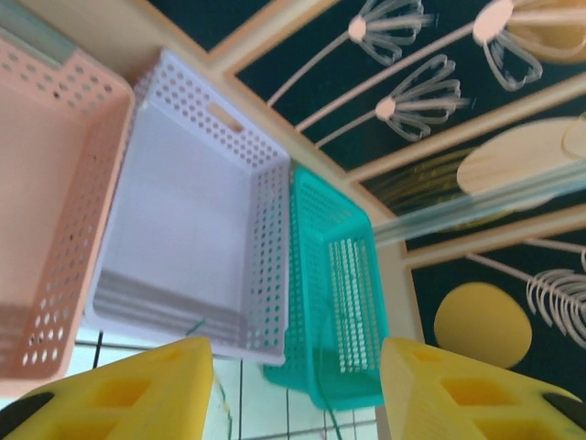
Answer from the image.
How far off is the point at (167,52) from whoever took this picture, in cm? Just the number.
44.0

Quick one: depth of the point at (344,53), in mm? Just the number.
462

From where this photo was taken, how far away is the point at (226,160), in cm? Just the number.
59.3

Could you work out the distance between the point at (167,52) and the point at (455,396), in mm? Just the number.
478

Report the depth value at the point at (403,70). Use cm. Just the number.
48.9

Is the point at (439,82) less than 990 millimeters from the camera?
yes

